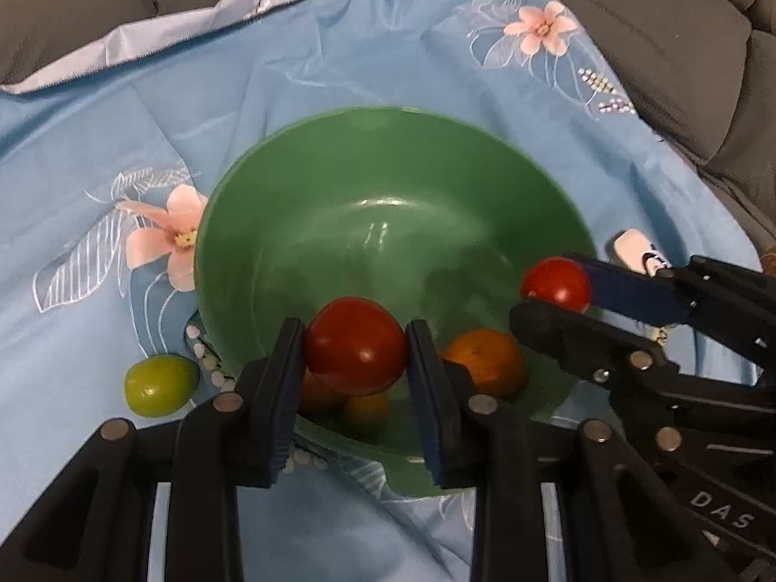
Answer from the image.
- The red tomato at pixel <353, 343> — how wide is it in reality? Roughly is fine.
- 0.03 metres.
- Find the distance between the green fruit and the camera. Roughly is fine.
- 0.17 metres.
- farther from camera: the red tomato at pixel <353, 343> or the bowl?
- The bowl.
